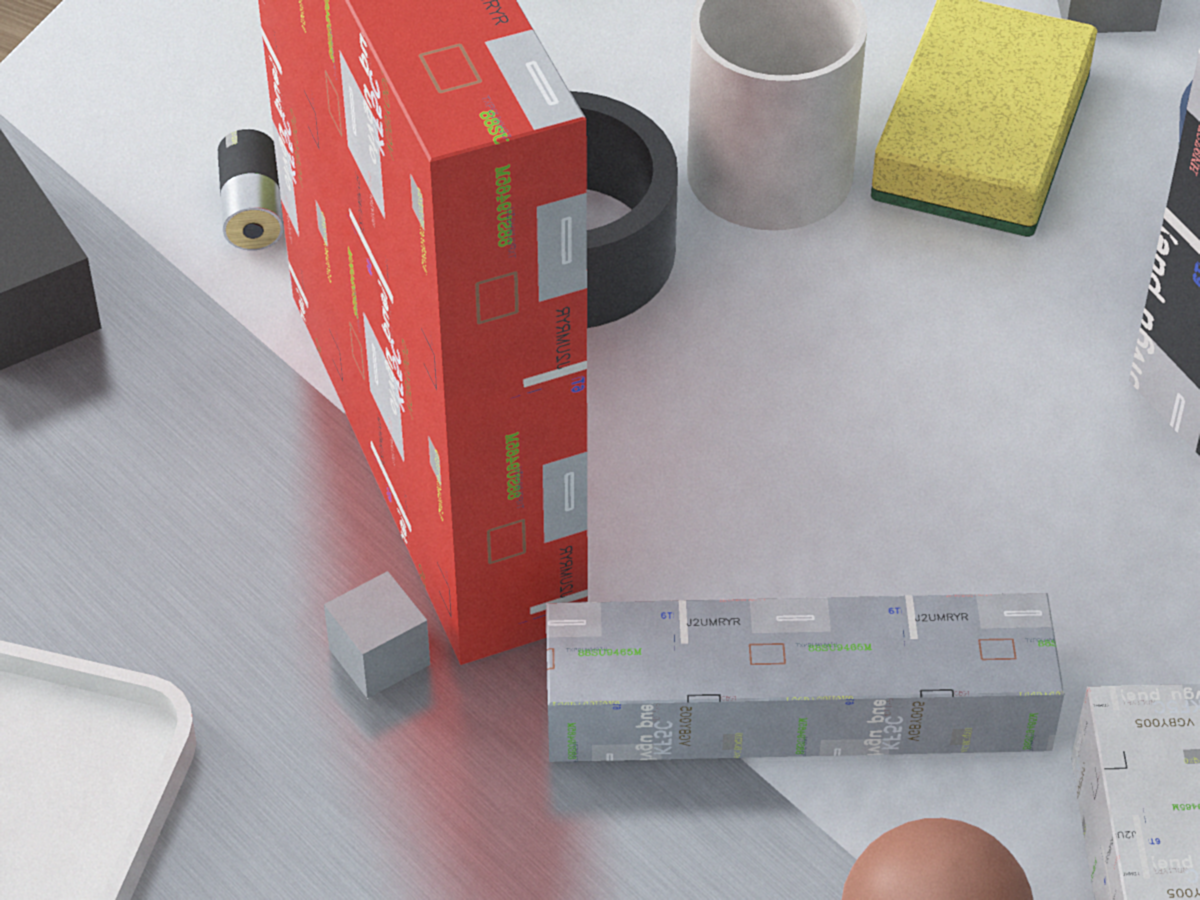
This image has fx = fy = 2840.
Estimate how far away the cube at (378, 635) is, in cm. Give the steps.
Actual size ≈ 3.9 cm
Opposite edges: (353, 589), (402, 679)
Apparent size = √((402 - 353)² + (679 - 589)²) = 102 px
Depth = focal length × actual size / apparent size = 2840 × 3.9 / 102 = 108.6 cm
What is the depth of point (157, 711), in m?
1.065
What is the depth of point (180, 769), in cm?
104.2
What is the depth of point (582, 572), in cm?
106.8
